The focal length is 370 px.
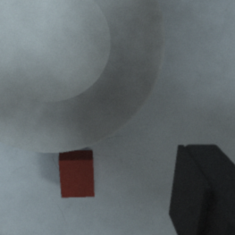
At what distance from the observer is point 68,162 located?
0.308 metres

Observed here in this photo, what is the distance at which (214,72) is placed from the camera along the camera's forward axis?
30.3cm

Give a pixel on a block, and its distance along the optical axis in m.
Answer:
(77,173), 0.314 m

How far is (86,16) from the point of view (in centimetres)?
26.8

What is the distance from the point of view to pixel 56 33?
271mm

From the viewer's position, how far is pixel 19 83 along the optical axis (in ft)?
0.937
